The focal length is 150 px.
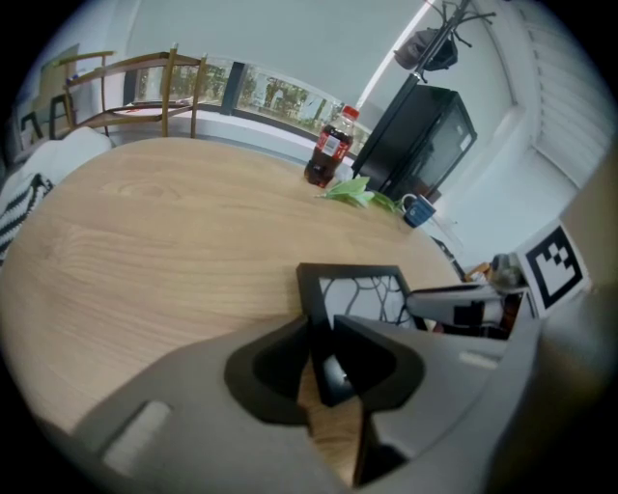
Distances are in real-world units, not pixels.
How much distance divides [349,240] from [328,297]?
0.11 metres

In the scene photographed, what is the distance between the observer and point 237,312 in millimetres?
90

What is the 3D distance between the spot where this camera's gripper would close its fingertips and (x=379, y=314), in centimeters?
5.6

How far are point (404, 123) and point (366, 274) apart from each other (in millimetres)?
722

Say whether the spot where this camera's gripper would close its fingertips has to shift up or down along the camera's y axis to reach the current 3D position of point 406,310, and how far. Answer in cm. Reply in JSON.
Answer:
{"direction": "down", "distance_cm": 2.2}

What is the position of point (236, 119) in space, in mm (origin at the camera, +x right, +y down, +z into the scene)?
(-473, -751, 654)

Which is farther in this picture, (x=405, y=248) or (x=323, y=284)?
(x=405, y=248)

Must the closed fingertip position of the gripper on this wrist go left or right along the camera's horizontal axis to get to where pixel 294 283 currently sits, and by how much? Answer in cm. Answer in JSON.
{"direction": "left", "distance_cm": 2.6}

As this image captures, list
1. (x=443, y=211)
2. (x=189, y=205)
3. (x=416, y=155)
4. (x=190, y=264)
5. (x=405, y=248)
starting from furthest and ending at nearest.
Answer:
1. (x=443, y=211)
2. (x=416, y=155)
3. (x=405, y=248)
4. (x=189, y=205)
5. (x=190, y=264)

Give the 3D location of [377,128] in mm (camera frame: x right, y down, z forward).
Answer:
(264, -485, 493)

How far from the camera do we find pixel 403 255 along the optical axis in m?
0.25

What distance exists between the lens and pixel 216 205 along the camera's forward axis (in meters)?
0.14

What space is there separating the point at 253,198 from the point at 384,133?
645 millimetres

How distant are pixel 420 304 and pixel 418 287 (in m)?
0.10

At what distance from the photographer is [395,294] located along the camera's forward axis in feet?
0.46

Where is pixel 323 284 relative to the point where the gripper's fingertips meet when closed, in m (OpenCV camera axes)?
(0.000, -0.019, 0.008)

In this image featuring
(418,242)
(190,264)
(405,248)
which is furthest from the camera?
(418,242)

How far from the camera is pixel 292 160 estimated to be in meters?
0.81

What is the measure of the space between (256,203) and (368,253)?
168 mm

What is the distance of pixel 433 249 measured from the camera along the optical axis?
0.38m

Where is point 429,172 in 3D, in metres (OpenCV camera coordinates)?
(0.588, -0.366, 0.588)

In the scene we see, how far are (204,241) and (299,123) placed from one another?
3.779 feet

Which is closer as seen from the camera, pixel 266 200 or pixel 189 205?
pixel 189 205

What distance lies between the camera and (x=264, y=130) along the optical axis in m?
0.67

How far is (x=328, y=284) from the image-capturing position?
0.12m

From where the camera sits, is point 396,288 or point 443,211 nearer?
point 396,288

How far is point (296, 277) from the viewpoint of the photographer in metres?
0.13
